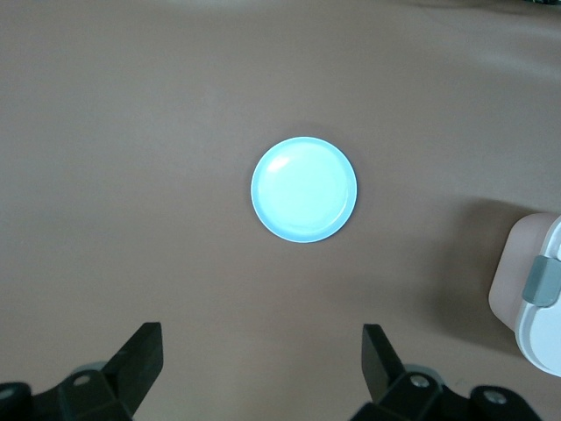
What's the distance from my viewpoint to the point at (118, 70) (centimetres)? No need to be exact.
63
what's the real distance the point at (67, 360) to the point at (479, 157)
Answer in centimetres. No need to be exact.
88
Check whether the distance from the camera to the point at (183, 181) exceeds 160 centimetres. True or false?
false
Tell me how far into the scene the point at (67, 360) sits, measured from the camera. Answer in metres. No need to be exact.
0.69
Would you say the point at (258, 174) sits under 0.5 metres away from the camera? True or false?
false
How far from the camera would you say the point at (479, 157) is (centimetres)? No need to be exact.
59
